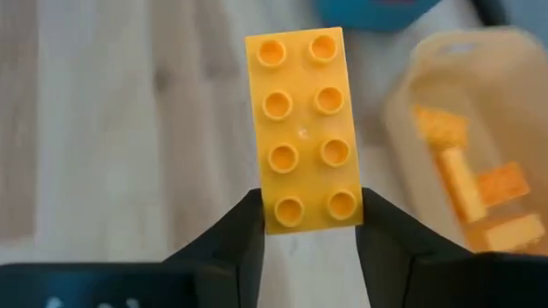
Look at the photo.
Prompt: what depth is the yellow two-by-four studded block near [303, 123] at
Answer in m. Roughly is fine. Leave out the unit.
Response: 0.09

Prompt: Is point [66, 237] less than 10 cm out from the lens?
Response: No.

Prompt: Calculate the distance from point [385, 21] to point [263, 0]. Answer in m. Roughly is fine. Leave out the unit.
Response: 0.13

